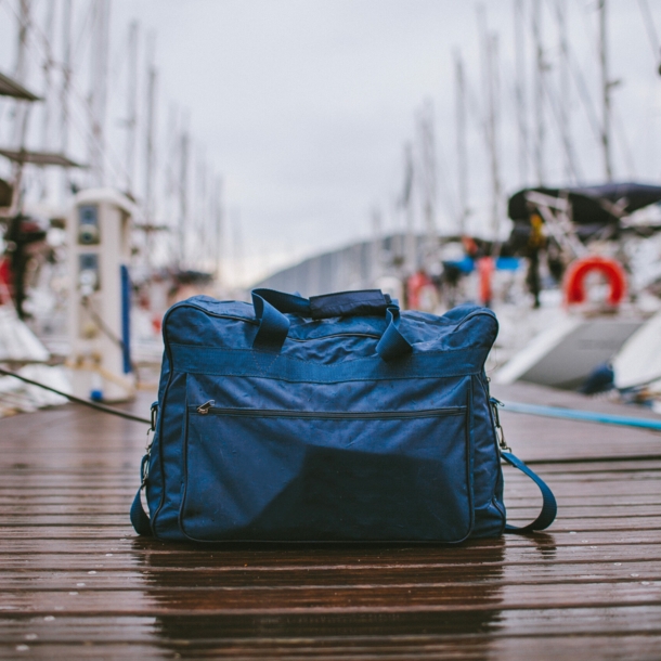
Operator: Can you measure the zipper at pixel (329, 413) to the point at (241, 327)? Roughly is fine.
Robot: 0.18 m
Operator: How far would I have to move to get from the front zippered pocket at pixel (327, 474) to the strap buckle at pixel (497, 425) in a straight line? Roughly is fine.
Robot: 0.27 m
Operator: Depth to the front zippered pocket at pixel (327, 474), please. Roughly is fine.
Robot: 1.13 m
Operator: distance the point at (207, 519) and the point at (462, 340)
Roughly is fine.
Robot: 0.44 m
Operator: How far back from the lens is the strap buckle at pixel (497, 425)? Roughly is fine.
Robot: 1.21 m
Operator: Find the distance between the zipper at pixel (329, 413) and the camera. Roughly is fine.
Robot: 1.14 m
